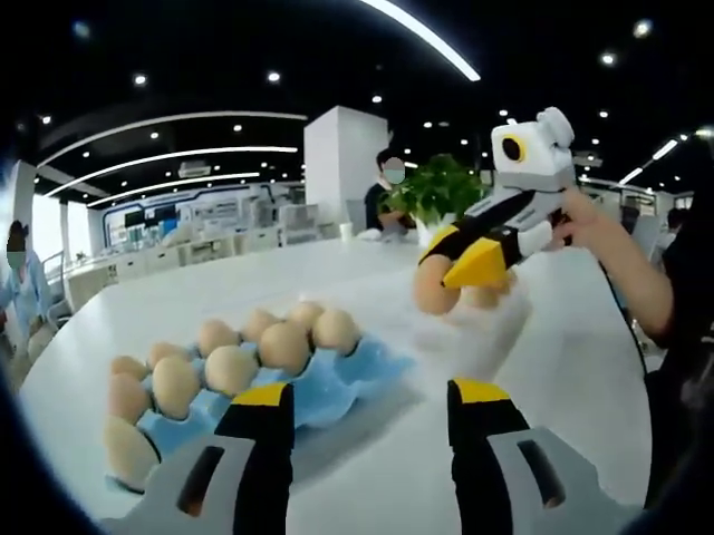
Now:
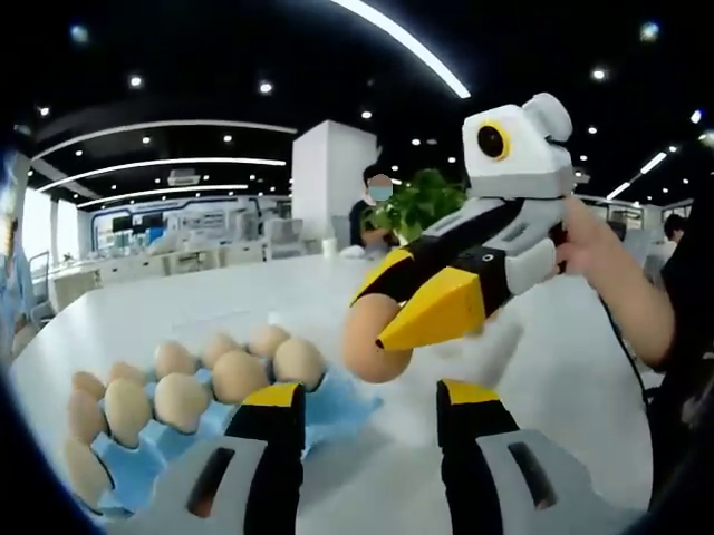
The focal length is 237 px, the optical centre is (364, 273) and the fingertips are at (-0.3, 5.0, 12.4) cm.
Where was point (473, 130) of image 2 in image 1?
[498, 140]
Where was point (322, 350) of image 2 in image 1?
[356, 320]
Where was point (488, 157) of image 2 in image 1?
[510, 160]
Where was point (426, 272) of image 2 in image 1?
[468, 241]
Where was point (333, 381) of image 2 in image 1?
[366, 346]
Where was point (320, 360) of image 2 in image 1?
[355, 329]
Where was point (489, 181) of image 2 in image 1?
[511, 176]
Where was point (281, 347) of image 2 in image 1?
[318, 318]
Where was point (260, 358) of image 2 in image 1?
[300, 329]
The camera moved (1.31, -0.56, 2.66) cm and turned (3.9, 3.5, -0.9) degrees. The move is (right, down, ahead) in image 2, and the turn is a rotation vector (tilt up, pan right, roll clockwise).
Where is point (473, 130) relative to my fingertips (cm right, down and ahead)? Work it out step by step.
In image 1: (498, 140)
Lens distortion: too large to triangulate
Depth ≈ 13.0 cm
Right of the camera ≈ 7.5 cm
Down from the camera ≈ -9.9 cm
From the fingertips = (right, down, depth) - fingertips = (7.5, -9.9, 13.0) - (-0.3, 5.0, 12.4) = (7.8, -14.9, 0.6) cm
Is that point where the fingertips would close? no
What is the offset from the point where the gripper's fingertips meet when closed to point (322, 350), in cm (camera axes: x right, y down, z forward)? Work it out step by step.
In image 1: (356, 320)
Lens distortion: small
Corrected for the turn = (356, 320) rotated by (-3.9, -3.5, 0.9) degrees = (340, 337)
Disparity in x = 340 - 322 = 18 px
Pixels from centre = 340 - 364 = -24 px
Depth = (focal length * move right - pixels from centre * move ahead) / disparity = (237 * 1.31 - (-24) * 2.66) / 18 = (310.47 - (-63.84)) / 18 = 374.31 / 18 = 20.8 cm
Right of the camera ≈ -3.9 cm
Down from the camera ≈ 7.1 cm
From the fingertips = (right, down, depth) - fingertips = (-3.9, 7.1, 20.8) - (-0.3, 5.0, 12.4) = (-3.6, 2.1, 8.4) cm
Is that point where the fingertips would close? no
